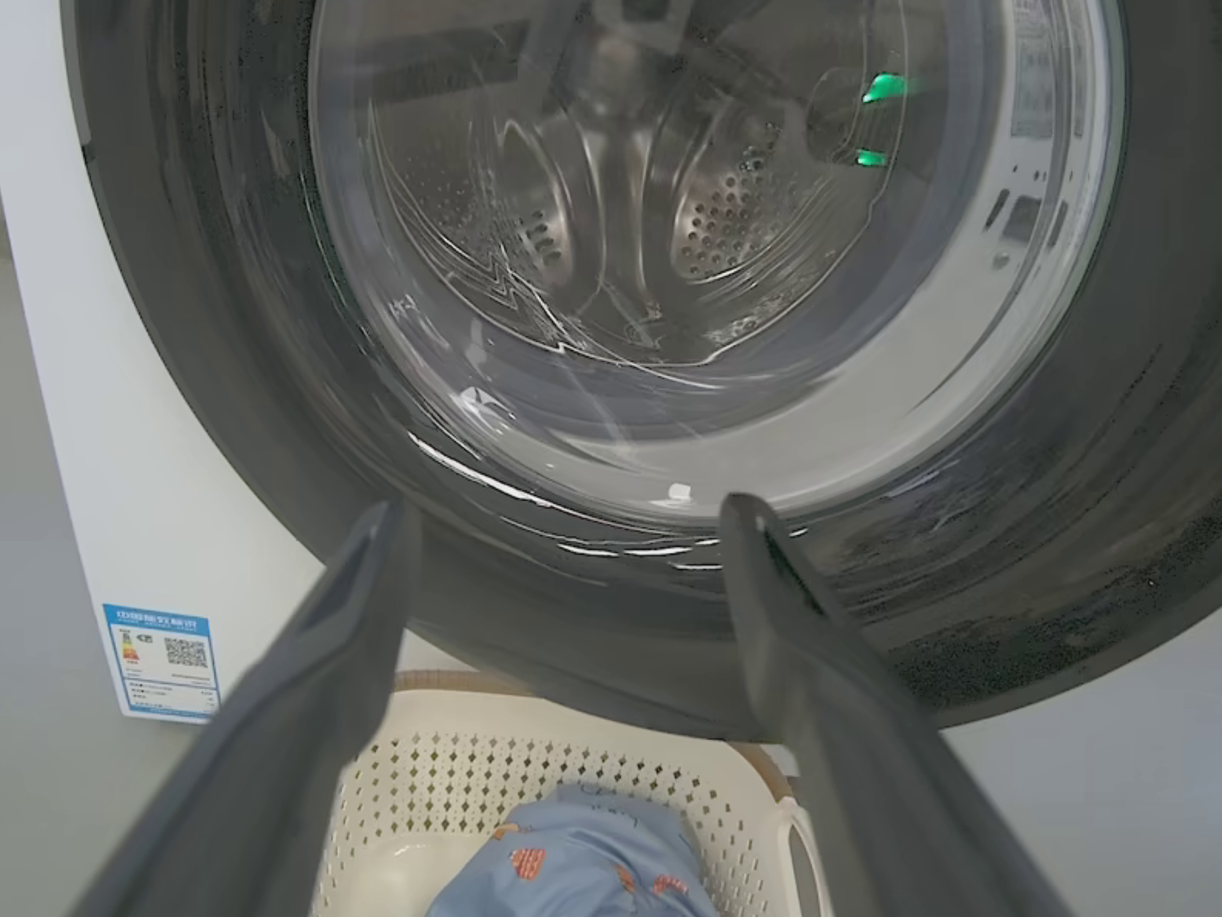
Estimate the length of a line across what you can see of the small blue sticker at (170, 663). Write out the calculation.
Actual size ~ 6.8 cm
Endpoints: (113, 657), (214, 669)
Size in the image = sqrt((214 - 113)**2 + (669 - 657)**2) = 102 px
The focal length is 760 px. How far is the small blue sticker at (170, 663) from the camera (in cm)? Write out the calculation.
Depth = focal length * actual size / size in the image = 760 * 6.8 / 102 = 50.7 cm
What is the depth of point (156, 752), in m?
0.53
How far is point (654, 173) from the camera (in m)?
0.39
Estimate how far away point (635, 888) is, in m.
0.42
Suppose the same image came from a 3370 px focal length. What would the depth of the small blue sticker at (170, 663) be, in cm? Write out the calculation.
Depth = focal length * actual size / size in the image = 3370 * 6.8 / 102 = 224.7 cm
